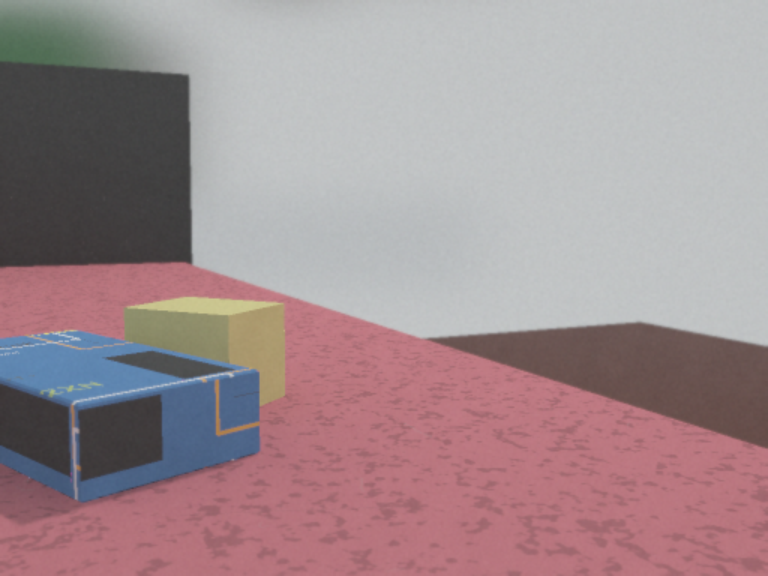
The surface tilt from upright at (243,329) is 0 deg.
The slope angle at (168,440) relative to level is 90 deg.
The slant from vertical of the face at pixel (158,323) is 0 deg.
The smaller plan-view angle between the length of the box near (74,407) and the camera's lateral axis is 42 deg.
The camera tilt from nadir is 84 deg.
